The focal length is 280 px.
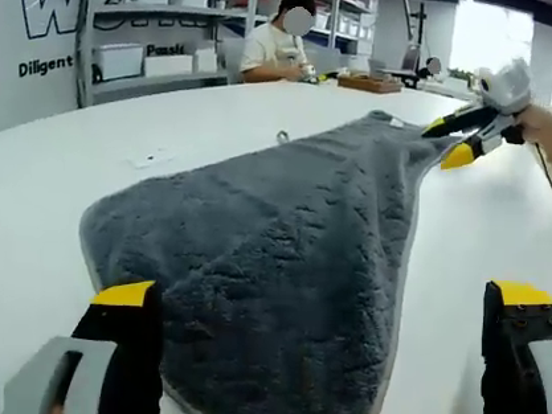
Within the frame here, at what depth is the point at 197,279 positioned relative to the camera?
0.640 feet

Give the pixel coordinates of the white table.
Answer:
(49,191)

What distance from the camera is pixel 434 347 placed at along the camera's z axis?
0.148 metres

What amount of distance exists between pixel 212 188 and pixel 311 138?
23.9cm

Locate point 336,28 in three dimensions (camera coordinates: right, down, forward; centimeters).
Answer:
(79.6, -249.4, 328.8)

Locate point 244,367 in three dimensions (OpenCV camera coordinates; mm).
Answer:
(-21, 92, 142)

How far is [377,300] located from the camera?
18.0 centimetres

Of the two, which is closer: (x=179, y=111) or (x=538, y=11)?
(x=179, y=111)

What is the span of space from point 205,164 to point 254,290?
24.2 centimetres

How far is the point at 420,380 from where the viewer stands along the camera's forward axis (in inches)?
5.10

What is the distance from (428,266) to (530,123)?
0.310 metres

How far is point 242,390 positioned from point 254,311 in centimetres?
5.8

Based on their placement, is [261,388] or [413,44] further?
[413,44]

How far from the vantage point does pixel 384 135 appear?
522mm

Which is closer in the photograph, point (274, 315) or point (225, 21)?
point (274, 315)

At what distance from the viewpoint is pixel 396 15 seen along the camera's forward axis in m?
4.591

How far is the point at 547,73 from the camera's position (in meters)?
2.984

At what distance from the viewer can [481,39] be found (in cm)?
370.3
